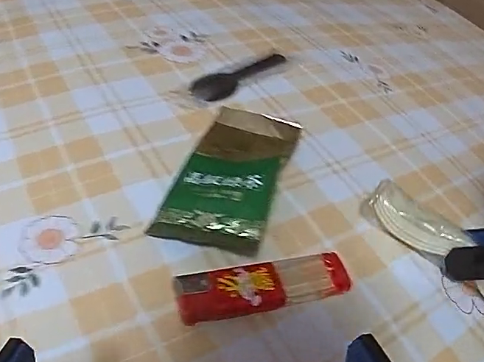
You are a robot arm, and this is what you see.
1. How far is the green tea packet from where the picture was taken, in millimetres? No need to be exact.
229
2. how wide would u say the red-capped toothpick tube is
Give it in millimetres. No need to be exact.
23
3. Which is the closer of the two, the red-capped toothpick tube or the wrapped black spoon?
red-capped toothpick tube
